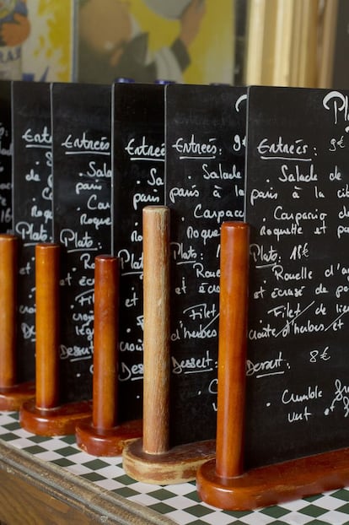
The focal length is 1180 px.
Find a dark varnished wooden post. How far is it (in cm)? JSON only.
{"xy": [228, 361], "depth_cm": 107.7}
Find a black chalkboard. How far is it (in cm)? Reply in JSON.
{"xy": [198, 239], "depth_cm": 113.9}
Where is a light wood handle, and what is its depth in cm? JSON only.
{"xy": [156, 329], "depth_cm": 112.7}
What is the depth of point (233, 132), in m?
1.138
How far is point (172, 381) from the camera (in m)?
1.154
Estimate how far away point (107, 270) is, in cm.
117.9
